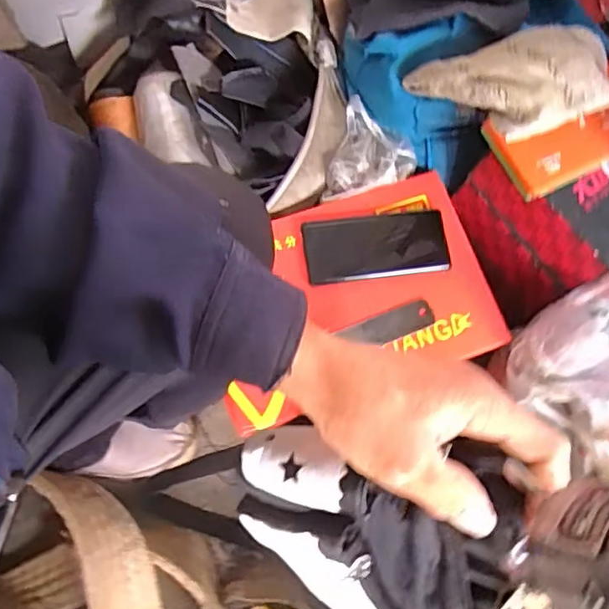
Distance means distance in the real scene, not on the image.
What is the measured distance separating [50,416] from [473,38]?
0.534m

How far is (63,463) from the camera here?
600 millimetres

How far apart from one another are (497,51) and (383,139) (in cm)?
15.0

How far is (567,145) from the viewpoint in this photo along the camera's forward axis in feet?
1.840

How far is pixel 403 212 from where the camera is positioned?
672mm

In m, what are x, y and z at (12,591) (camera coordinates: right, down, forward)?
(-0.310, 0.305, 0.616)

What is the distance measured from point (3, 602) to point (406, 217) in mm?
590

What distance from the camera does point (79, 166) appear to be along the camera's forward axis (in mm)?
310

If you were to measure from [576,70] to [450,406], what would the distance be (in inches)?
15.82

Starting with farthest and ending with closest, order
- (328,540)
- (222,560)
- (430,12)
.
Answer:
(222,560), (430,12), (328,540)

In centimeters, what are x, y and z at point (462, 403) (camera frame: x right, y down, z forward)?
(7.6, 4.8, 29.0)

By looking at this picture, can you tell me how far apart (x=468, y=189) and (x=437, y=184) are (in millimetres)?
38

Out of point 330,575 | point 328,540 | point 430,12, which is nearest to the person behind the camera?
point 328,540

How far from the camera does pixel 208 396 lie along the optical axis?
1.411 feet

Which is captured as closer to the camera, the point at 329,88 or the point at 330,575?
the point at 330,575

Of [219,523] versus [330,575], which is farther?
[219,523]

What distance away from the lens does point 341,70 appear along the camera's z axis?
700mm

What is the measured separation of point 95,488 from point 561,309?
515 mm

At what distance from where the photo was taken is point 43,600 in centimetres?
62.1

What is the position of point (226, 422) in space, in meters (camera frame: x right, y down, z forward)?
(-0.097, 0.146, 0.731)

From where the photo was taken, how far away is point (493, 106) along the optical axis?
22.04 inches

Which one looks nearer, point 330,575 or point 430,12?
point 330,575

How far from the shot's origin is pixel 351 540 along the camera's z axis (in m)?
0.339
